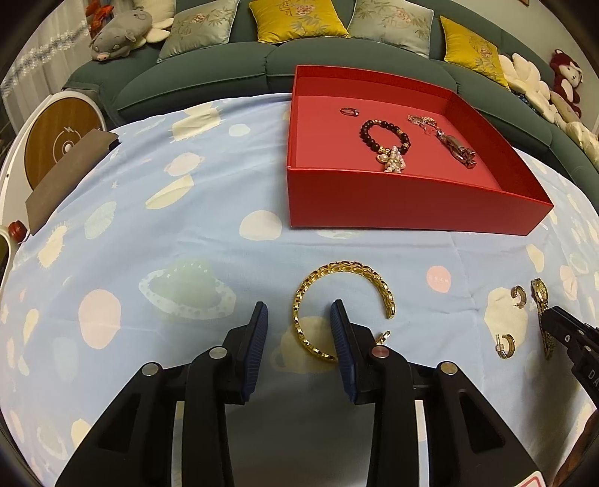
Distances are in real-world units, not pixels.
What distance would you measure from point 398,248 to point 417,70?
826mm

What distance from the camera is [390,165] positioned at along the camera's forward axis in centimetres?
17.0

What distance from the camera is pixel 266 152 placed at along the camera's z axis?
0.646ft

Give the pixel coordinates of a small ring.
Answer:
(349, 111)

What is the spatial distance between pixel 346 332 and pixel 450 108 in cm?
36.1

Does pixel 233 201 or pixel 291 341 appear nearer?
pixel 291 341

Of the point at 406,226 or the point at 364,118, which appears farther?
the point at 364,118

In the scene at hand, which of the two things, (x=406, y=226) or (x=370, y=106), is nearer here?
(x=406, y=226)

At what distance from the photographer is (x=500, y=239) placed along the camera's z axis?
14.7 centimetres

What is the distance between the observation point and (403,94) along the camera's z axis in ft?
0.836

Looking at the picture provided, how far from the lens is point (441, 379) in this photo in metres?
0.060

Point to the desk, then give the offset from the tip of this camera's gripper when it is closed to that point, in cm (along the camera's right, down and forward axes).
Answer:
(169,232), offset (-9.7, -4.9, 2.1)

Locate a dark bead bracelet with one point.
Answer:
(384, 135)

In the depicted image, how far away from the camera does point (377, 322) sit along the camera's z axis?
120mm

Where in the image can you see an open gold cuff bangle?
(342, 267)

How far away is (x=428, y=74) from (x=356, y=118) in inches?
26.94

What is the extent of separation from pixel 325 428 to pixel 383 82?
1.217ft

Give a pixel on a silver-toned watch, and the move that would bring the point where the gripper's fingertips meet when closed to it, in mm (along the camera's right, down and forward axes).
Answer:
(459, 150), offset (180, -150, 69)

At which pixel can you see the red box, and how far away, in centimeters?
(412,199), 12.3 centimeters

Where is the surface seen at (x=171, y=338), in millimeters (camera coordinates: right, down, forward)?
(-76, 51, 114)

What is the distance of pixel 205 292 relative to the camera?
13.1 centimetres

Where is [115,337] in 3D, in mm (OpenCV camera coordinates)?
(-124, 57, 110)

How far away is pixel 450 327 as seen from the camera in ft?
0.379
